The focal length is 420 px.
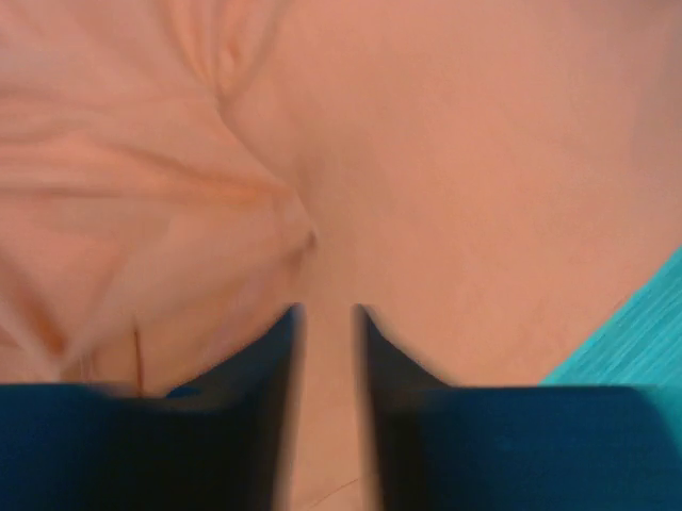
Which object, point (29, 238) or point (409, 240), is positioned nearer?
point (29, 238)

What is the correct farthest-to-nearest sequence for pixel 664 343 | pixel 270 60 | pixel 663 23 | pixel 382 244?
pixel 664 343
pixel 663 23
pixel 382 244
pixel 270 60

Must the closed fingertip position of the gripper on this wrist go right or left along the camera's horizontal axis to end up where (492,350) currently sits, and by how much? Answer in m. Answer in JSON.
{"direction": "right", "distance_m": 0.041}

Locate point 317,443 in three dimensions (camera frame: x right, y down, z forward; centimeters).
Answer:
(-1.5, 9.8, 22.5)

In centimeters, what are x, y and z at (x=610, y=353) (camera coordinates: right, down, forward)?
(18.4, 6.4, 28.6)

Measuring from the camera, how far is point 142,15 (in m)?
0.172

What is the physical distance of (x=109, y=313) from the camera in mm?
183

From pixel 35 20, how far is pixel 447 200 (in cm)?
19.6

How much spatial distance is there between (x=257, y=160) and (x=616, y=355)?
0.895ft

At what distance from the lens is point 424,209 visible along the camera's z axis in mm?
226

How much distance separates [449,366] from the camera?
0.423ft

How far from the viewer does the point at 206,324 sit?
0.426 ft

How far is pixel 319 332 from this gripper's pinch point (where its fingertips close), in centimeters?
7.1

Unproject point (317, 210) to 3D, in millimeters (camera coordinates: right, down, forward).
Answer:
(-14, -25, 208)

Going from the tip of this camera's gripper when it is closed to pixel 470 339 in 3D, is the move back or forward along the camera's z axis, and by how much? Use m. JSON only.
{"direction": "back", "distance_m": 0.042}

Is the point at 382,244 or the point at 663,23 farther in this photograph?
the point at 663,23

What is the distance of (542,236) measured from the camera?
0.254 m

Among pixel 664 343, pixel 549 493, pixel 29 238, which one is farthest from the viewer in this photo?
pixel 664 343

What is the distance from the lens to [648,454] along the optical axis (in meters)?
0.048

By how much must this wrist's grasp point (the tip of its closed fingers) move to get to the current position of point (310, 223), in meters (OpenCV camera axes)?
(-0.011, -0.035, 0.058)

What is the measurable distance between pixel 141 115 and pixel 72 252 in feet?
0.214

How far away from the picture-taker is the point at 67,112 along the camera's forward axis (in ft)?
0.539

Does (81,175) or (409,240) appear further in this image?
(409,240)

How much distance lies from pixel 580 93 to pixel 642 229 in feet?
0.342

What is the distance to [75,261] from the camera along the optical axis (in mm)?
175

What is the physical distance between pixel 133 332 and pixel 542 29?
0.883ft

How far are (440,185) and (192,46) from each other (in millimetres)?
138
